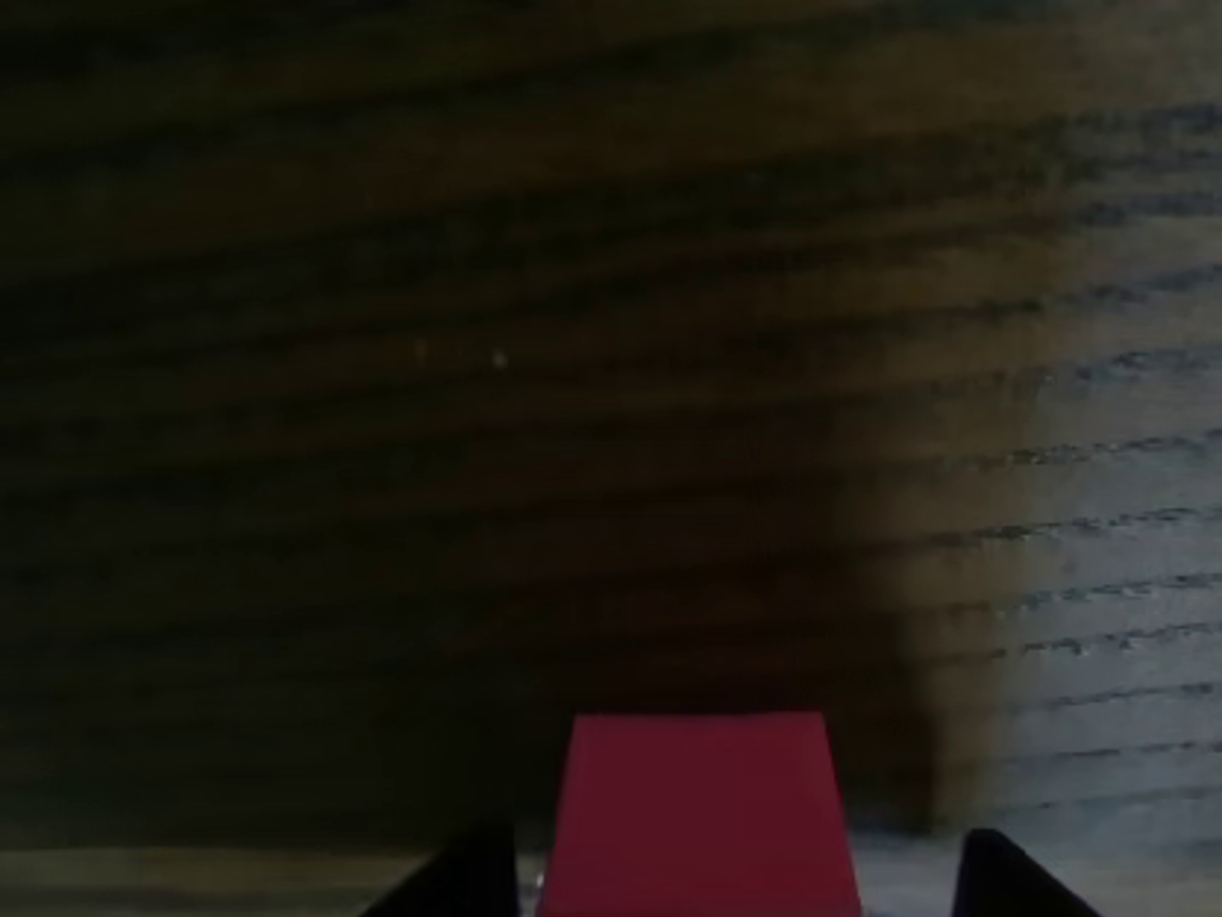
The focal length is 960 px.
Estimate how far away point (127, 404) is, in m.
0.082
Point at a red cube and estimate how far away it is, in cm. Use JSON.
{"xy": [700, 900], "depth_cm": 7.3}
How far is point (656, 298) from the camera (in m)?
0.080
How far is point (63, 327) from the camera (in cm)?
8.0
